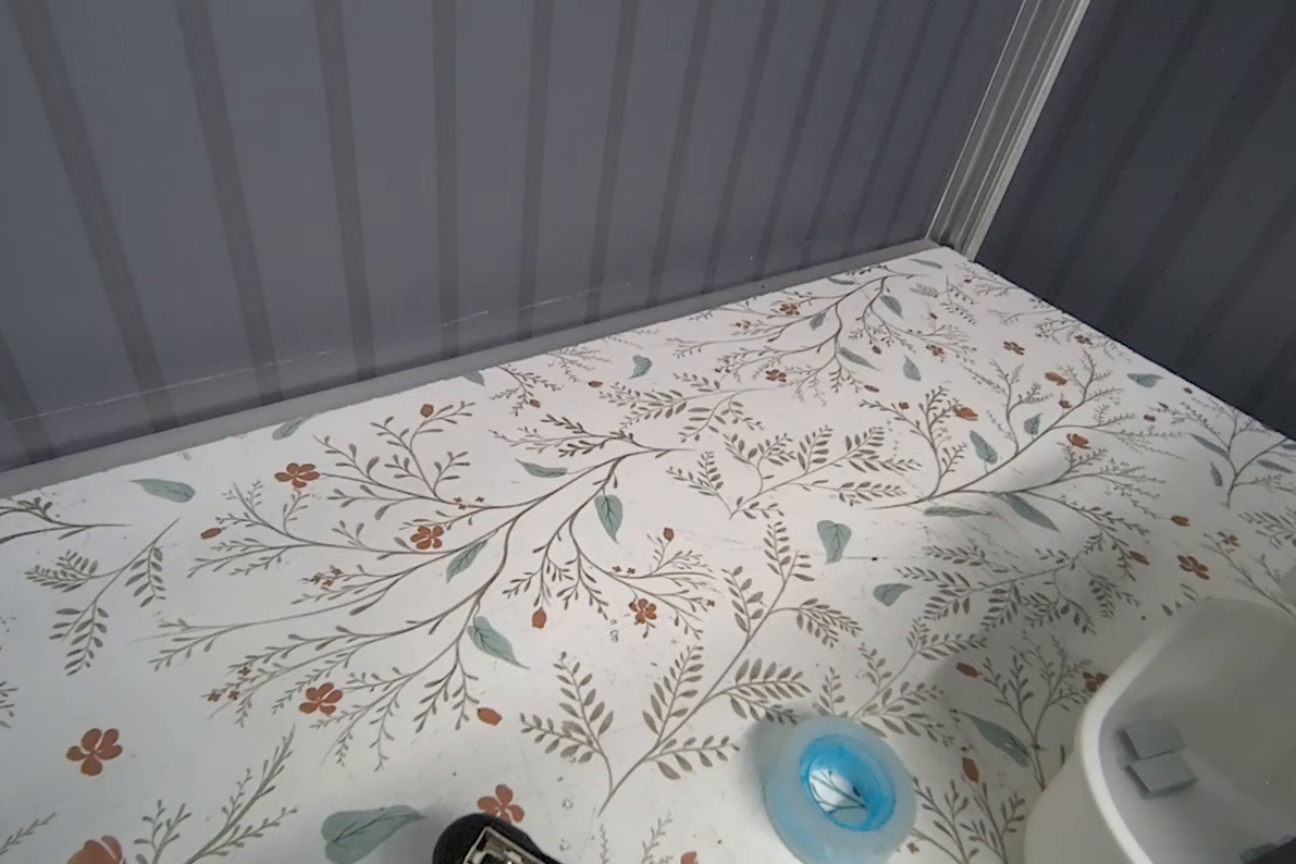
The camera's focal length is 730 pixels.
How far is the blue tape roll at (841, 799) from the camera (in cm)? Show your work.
True size ≈ 5.3 cm
Opposite edges: (787, 846), (887, 746)
Size in the image = √((887 - 787)² + (846 - 746)²) = 141 px
Distance from the camera = focal length · true size / size in the image = 730 · 5.3 / 141 = 27.4 cm
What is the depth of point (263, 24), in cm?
32.3
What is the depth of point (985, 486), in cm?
43.4
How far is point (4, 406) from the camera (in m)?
0.353
